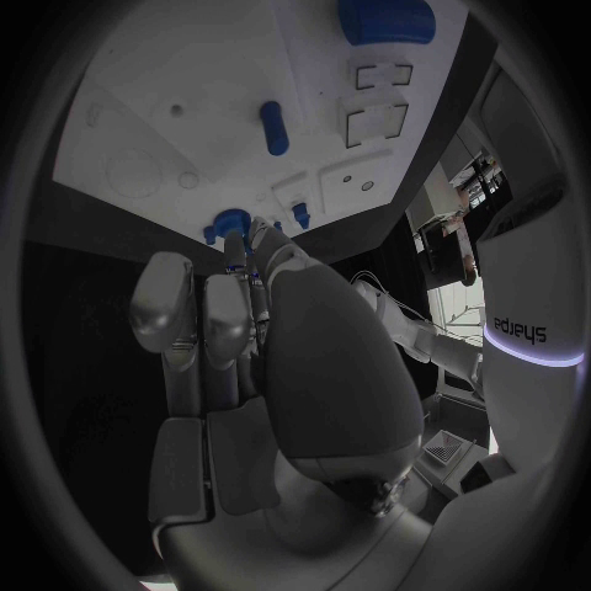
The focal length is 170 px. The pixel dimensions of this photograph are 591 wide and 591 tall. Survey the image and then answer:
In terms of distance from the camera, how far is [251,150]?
0.134 meters

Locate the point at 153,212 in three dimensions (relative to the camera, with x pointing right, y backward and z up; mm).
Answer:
(-180, -160, 86)

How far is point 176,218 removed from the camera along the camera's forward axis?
0.191m

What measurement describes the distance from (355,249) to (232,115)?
1.886ft

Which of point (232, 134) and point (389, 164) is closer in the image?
point (232, 134)

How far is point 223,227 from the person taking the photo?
229 millimetres

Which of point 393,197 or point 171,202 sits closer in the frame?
point 171,202

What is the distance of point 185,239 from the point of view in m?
0.244

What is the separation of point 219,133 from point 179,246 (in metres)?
0.212

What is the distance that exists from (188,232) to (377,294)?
476 mm

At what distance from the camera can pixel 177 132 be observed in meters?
0.085

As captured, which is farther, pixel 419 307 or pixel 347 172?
pixel 419 307

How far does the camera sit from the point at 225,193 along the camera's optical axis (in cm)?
18.6

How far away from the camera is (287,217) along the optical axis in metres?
0.279

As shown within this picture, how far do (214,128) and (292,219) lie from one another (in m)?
0.199

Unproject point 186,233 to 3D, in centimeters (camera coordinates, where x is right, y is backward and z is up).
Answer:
(-17.1, -23.0, 8.0)

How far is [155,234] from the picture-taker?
7.92 inches

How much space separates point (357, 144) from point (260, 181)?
12.0 cm

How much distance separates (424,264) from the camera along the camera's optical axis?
122.4 cm

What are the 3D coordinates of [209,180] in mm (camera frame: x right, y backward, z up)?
(-90, -153, 101)

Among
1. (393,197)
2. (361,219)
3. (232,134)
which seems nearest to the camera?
(232,134)

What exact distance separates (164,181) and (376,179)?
11.49 inches

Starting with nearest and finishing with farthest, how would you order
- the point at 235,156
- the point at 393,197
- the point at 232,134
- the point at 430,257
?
the point at 232,134 < the point at 235,156 < the point at 393,197 < the point at 430,257
